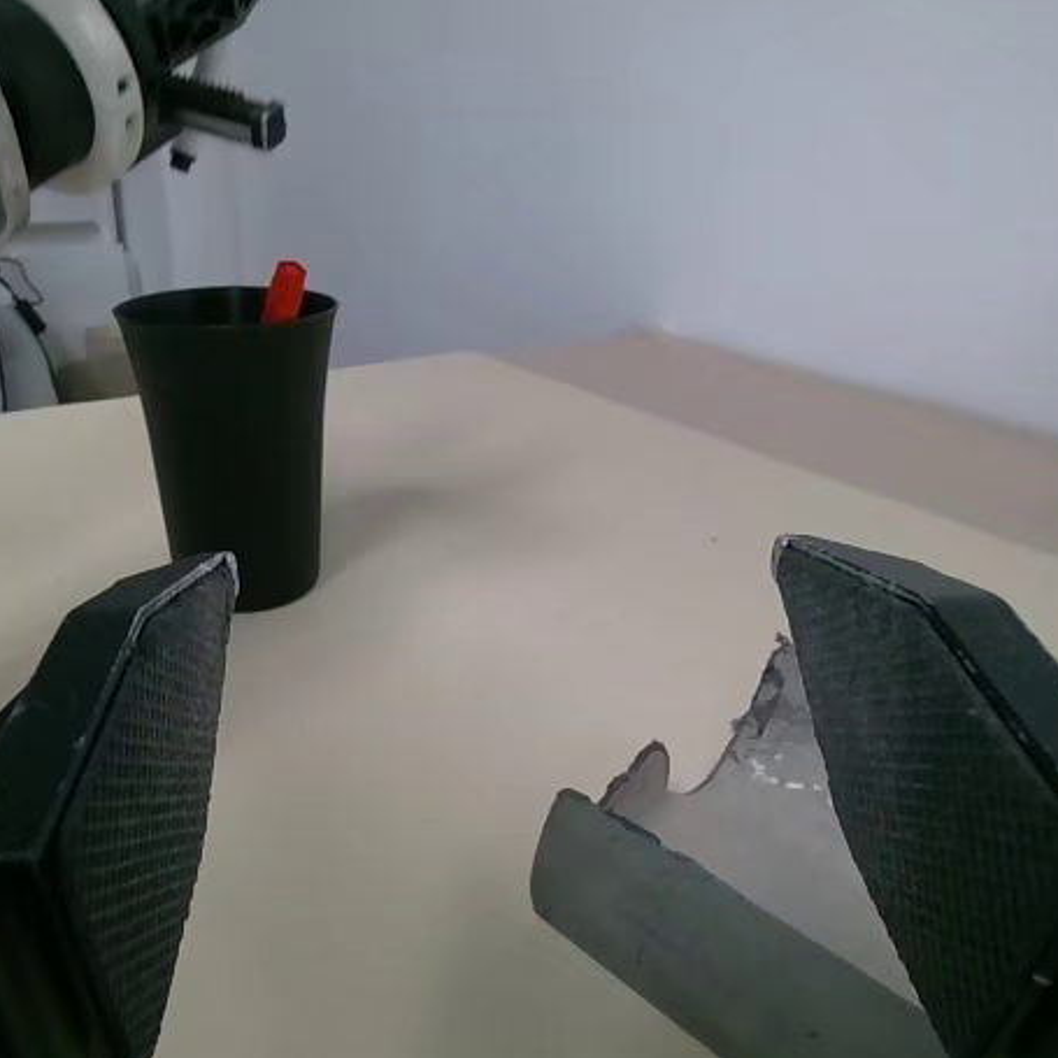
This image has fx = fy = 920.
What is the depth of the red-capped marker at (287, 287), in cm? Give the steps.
Physical size ≈ 2.3 cm
Edges: (278, 324), (294, 261)
Size in the image = √((294 - 278)² + (324 - 261)²) = 65 px
Distance from the camera = focal length × physical size / size in the image = 920 × 2.3 / 65 = 32.6 cm
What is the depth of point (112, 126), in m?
0.249
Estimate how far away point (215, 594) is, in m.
0.096
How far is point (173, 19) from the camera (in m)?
0.255
